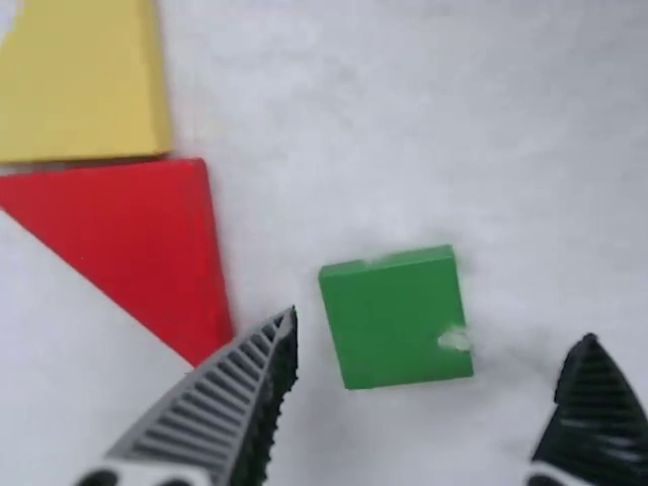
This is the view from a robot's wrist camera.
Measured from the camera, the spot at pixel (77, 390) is 16.4 cm away.
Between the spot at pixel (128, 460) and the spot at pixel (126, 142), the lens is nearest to the spot at pixel (128, 460).
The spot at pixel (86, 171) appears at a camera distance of 12.3 cm.
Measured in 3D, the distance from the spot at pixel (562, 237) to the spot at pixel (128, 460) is 10.7 cm.
